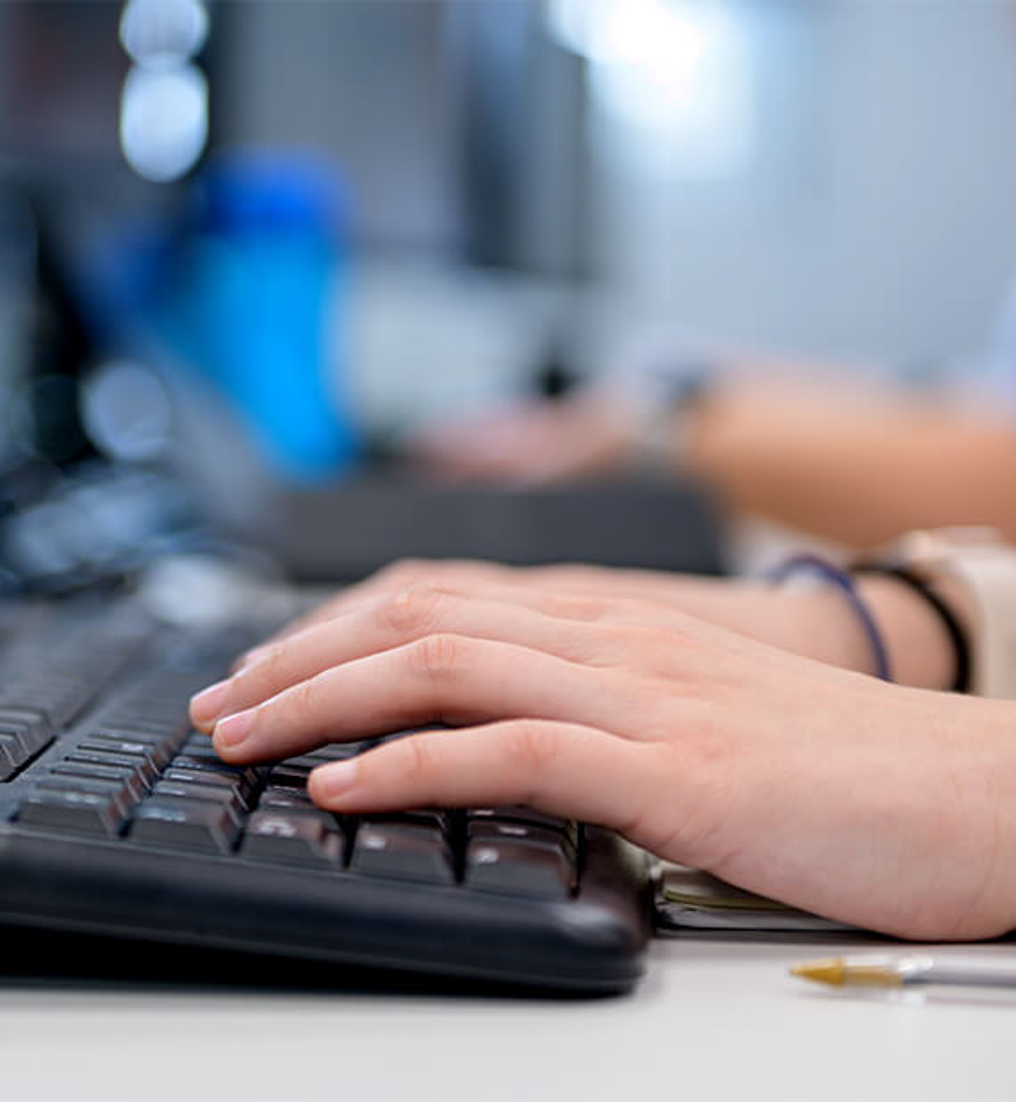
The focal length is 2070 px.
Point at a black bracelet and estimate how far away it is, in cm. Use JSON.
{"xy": [942, 616], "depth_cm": 50.4}
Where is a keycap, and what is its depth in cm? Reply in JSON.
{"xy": [184, 824], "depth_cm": 36.8}
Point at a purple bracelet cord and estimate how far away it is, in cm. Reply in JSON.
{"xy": [851, 600], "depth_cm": 50.5}
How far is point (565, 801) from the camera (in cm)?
38.2
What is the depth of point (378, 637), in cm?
41.9
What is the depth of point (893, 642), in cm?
49.8
